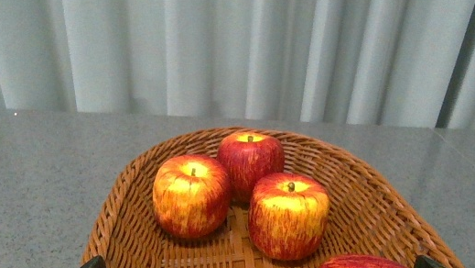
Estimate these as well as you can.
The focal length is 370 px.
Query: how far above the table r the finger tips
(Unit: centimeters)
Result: 15.1
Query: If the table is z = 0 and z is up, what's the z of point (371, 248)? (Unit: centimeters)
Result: 2.8
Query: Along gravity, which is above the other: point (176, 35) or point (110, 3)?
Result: point (110, 3)
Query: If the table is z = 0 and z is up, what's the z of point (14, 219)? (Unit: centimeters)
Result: 0.0
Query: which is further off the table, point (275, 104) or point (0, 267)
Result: point (275, 104)
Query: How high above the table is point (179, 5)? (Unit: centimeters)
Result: 18.0
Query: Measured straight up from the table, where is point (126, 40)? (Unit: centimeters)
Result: 12.0
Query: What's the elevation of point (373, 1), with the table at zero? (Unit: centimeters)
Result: 19.6
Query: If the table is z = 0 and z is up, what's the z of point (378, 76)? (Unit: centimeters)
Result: 8.3
